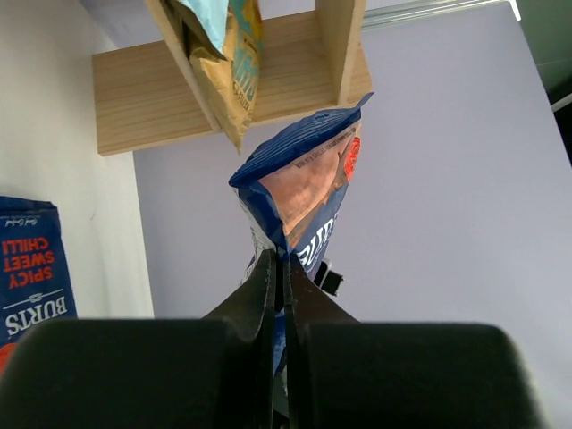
Looking through the camera, the point at (334, 252) is about 30 in away.
The straight-line distance between the point at (38, 99) and the point at (382, 65) is 28 in.
Looking through the camera, the point at (176, 293) is about 30 in away.
In the comparison between the point at (38, 99) and the point at (418, 27), the closer to the camera is the point at (38, 99).
The point at (362, 142) has a depth from the camera of 32 in.
From where the picture was taken, the point at (382, 65) is about 33 in away.
The point at (334, 252) and the point at (418, 27) are 23 in apart.
